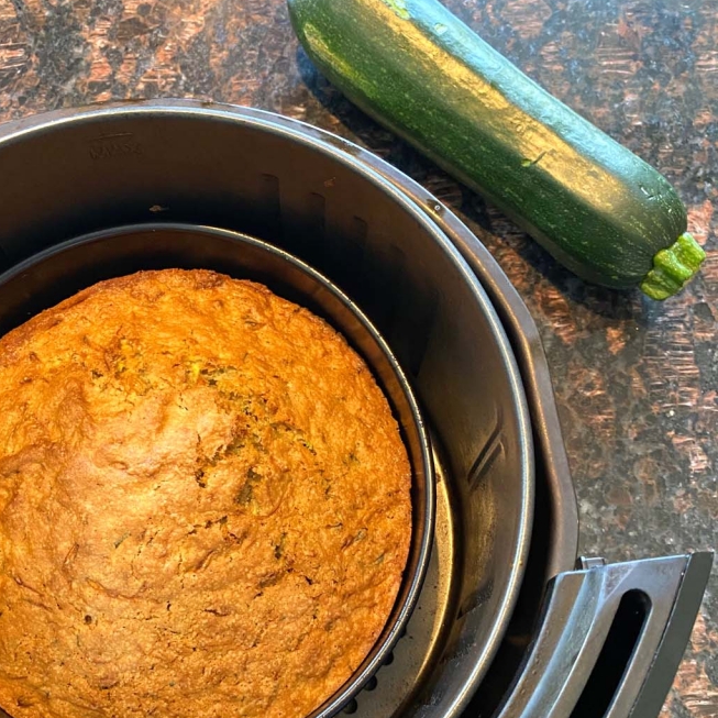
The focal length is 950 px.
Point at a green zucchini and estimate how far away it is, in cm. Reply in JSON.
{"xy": [490, 122], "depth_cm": 36.7}
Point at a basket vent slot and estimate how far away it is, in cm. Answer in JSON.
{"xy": [595, 693], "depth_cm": 27.5}
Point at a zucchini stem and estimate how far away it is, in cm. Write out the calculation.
Pixel: (673, 268)
Endpoints: (649, 297), (697, 241)
Span in the image = √((697 − 649)² + (297 − 241)²) = 74 px
Actual span ≈ 2.9 cm
Depth = focal length × actual span / span in the image = 950 × 2.9 / 74 = 37.2 cm
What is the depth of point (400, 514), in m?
0.35
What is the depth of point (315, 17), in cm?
38.3
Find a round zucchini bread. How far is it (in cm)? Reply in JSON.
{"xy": [162, 518], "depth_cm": 33.2}
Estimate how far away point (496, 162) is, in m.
0.37
